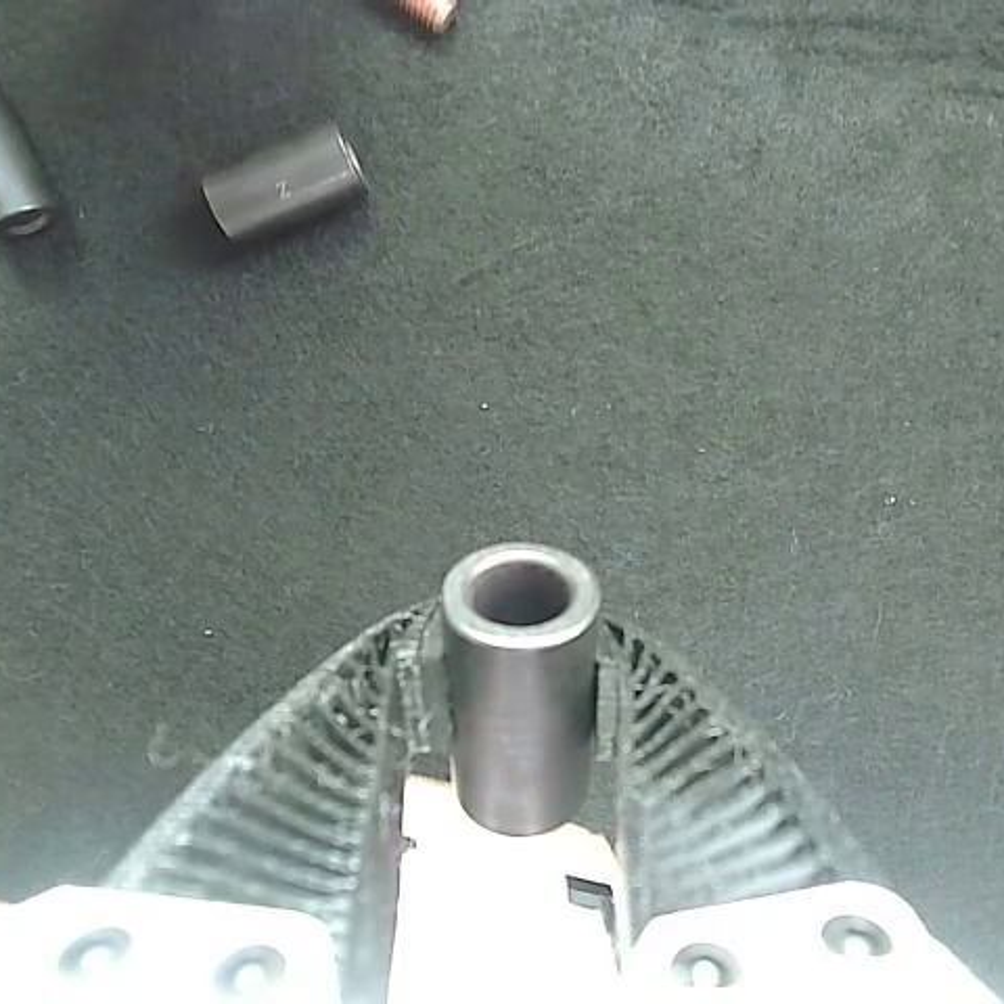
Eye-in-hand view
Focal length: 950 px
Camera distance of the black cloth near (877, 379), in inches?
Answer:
9.7 in
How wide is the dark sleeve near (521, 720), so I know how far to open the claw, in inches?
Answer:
0.7 in
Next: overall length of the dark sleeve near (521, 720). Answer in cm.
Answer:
4.1 cm
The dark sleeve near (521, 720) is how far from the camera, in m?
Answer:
0.118 m
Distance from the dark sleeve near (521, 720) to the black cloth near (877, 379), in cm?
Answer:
16.7 cm
